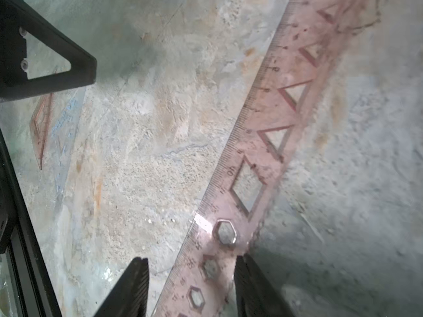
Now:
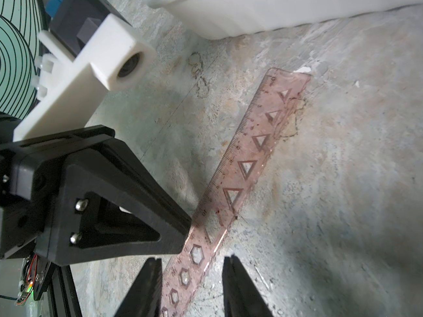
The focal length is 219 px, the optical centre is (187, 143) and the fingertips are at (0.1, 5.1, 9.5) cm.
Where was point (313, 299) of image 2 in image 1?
[404, 254]
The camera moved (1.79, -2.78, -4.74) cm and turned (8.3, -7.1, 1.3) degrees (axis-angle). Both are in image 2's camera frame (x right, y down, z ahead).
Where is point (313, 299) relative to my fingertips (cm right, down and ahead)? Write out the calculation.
Same point in image 1: (404, 254)
Lens distortion: small
With the camera's turn undone = (404, 254) rotated by (-8.3, 7.1, -1.3) degrees = (497, 313)
Shift in x = 497 − 313 = 184 px
Pixels from centre = 497 − 187 = 310 px
Depth = (focal length × move right − pixels from centre × move ahead) / shift = (219 × 1.79 − 310 × (-4.74)) / 184 = (392.01 − (-1469.4)) / 184 = 1861.41 / 184 = 10.1 cm
Right of the camera ≈ 5.8 cm
Down from the camera ≈ 6.7 cm
Offset = (right, down, depth) − fingertips = (5.8, 6.7, 10.1) − (0.1, 5.1, 9.5) = (5.7, 1.6, 0.6) cm
If I closed now, would that point be between the fingertips? no
